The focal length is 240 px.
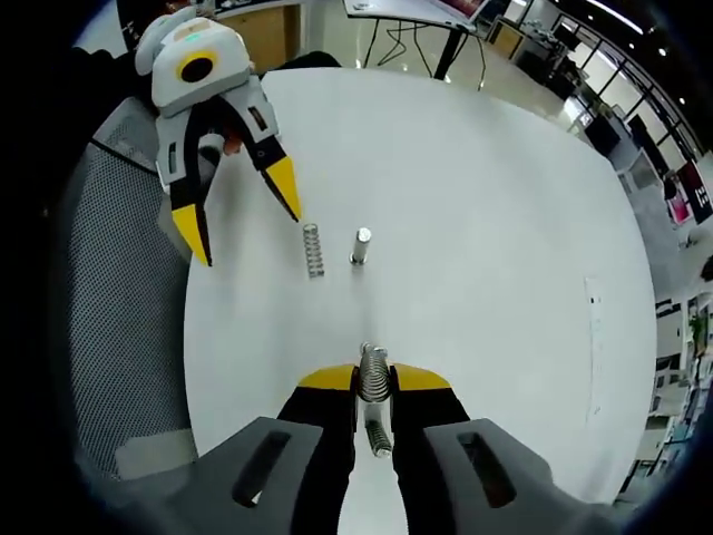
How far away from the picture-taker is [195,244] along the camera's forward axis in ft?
0.451

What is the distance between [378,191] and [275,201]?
0.389 feet

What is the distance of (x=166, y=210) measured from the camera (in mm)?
203

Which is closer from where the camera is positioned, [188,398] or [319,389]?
[319,389]

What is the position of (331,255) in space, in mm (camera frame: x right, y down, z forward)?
(-34, -9, 234)

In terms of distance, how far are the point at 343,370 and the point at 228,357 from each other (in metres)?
0.156

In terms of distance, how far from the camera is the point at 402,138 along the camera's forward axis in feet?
0.985

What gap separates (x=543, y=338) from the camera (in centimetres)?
22.7

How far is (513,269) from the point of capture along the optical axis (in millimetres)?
252

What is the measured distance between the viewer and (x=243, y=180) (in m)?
0.254

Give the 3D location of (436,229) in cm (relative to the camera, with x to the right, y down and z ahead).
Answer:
(8.0, -4.1, 25.7)

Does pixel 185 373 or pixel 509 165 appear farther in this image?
pixel 509 165

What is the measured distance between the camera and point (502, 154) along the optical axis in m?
0.321

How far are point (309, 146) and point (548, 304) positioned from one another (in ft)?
1.262

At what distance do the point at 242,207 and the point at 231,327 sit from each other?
0.134 meters

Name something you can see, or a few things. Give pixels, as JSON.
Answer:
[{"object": "mesh chair seat", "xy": [124, 302]}]

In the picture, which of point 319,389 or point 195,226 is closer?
point 319,389

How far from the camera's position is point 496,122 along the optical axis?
1.163 ft
